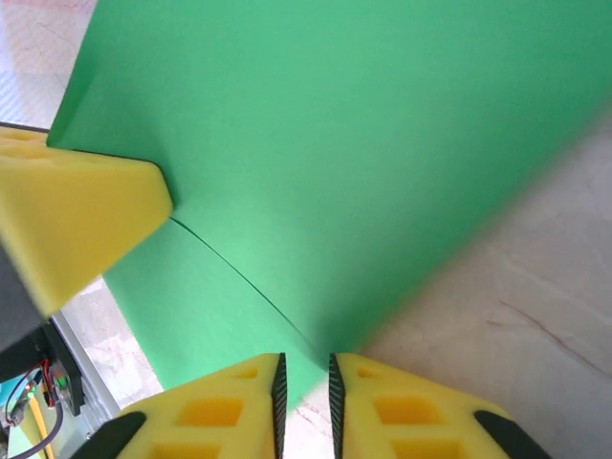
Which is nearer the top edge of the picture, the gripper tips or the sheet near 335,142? the sheet near 335,142
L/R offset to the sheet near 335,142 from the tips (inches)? right: 0.2 inches
